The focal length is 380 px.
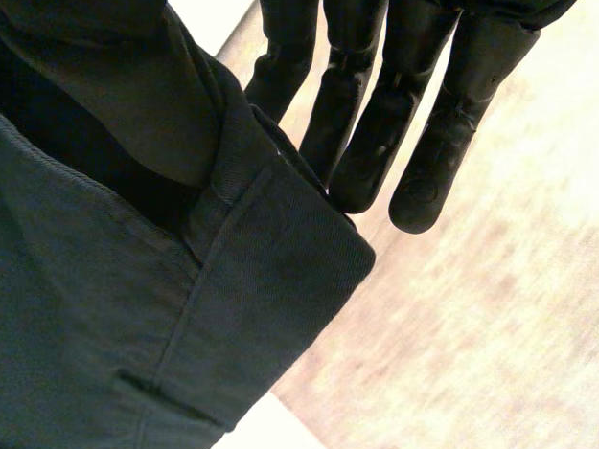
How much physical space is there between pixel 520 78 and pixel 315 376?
24.23 inches

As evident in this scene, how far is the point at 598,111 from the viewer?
1.893 ft

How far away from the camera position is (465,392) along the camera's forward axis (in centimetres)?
56.6

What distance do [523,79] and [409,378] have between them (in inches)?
20.82

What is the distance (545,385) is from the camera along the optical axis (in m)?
0.531

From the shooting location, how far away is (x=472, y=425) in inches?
21.80

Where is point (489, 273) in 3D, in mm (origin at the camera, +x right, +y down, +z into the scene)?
(296, 76, 588)

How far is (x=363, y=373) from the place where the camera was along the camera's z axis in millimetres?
626

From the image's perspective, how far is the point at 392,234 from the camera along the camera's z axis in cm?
65.6

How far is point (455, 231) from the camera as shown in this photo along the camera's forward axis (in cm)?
61.8

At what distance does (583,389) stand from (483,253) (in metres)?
0.221

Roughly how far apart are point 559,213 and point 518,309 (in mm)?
159

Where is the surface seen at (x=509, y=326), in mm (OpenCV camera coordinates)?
(314, 154, 563)

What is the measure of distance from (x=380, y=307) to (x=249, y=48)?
64.3 cm

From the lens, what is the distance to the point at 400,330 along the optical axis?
619 mm

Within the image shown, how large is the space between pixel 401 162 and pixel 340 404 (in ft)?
1.415

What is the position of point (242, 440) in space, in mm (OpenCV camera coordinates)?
(-81, 311, 541)

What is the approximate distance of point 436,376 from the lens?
0.585m
